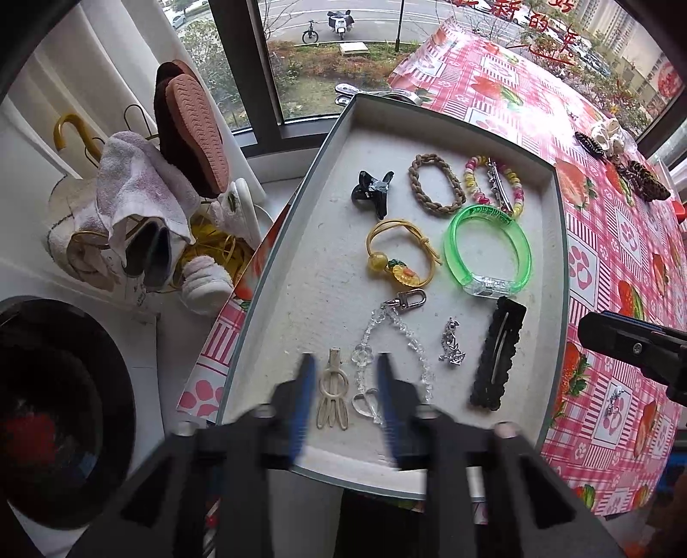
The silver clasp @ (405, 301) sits 0.175 m from the camera.
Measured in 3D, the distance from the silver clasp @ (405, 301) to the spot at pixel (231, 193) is 0.566 m.
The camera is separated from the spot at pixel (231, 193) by 0.571 m.
